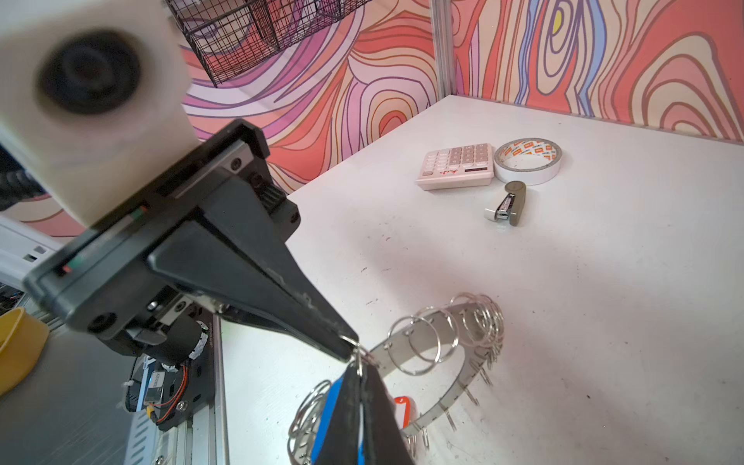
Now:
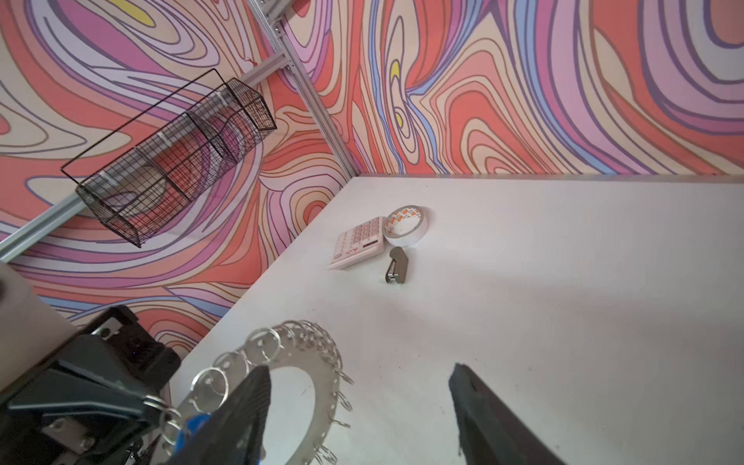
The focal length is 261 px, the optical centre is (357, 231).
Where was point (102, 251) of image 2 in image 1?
hidden
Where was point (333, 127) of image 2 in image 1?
[449, 19]
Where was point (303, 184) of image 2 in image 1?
[391, 84]
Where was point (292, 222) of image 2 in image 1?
[366, 127]
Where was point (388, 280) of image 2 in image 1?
[496, 217]
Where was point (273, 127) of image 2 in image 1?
out of view
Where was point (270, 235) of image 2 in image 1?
[340, 133]
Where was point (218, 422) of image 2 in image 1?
on the gripper
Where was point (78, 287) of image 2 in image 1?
hidden
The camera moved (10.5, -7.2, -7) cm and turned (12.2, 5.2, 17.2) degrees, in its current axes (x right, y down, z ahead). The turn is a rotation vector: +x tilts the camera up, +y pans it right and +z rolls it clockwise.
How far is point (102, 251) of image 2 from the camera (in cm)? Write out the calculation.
In image 1: hidden, so can't triangulate
Depth by eye ≈ 55.5 cm
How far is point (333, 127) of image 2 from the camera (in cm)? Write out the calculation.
In image 1: (449, 19)
Lens distortion: small, but non-square pixels can throw off triangulation
Depth by eye ≈ 81.6 cm
